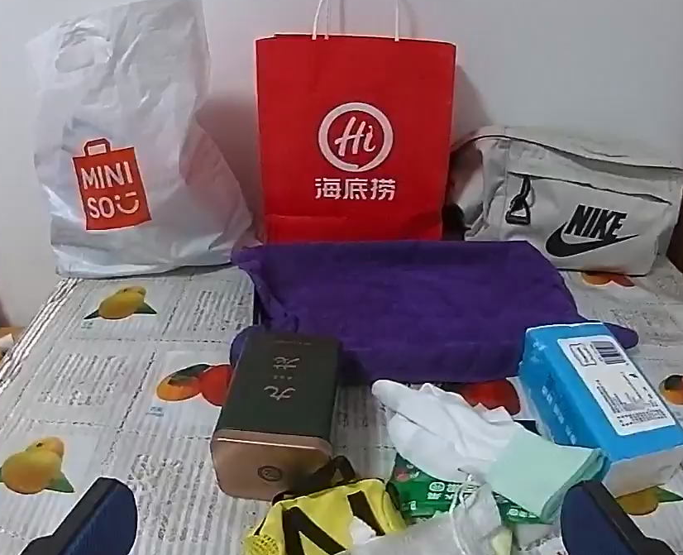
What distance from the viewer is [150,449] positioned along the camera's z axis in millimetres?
369

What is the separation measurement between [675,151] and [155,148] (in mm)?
800

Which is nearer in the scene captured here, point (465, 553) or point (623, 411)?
point (465, 553)

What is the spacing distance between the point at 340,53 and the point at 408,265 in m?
0.263

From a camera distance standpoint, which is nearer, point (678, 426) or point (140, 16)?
point (678, 426)

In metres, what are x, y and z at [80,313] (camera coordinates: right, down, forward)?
(-0.299, 0.034, 0.528)

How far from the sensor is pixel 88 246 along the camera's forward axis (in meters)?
0.561

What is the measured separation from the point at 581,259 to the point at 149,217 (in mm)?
543

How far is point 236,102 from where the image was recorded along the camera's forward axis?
66.9cm

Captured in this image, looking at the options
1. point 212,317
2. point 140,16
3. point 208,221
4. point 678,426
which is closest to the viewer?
point 678,426

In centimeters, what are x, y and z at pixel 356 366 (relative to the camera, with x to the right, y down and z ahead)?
(1.3, 7.6, 42.7)

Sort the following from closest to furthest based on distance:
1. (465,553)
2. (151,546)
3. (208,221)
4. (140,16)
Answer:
(465,553) < (151,546) < (140,16) < (208,221)

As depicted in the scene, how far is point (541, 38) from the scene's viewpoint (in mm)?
640

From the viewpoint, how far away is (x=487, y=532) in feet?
0.882

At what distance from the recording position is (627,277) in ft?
2.120

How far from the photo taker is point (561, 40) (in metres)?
0.639

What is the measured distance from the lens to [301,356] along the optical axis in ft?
1.247

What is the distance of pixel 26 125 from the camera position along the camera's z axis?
0.648 meters

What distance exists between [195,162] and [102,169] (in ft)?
0.337

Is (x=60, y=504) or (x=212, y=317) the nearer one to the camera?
(x=60, y=504)

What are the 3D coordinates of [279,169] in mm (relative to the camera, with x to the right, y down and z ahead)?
(-74, -132, 604)

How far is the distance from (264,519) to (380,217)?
0.418 m

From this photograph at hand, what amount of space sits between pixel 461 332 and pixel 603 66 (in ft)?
1.631
